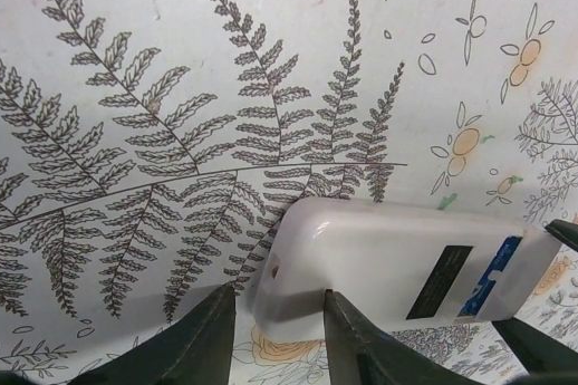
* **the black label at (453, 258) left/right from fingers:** 0.069m to the right
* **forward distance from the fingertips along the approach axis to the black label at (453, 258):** 0.025m
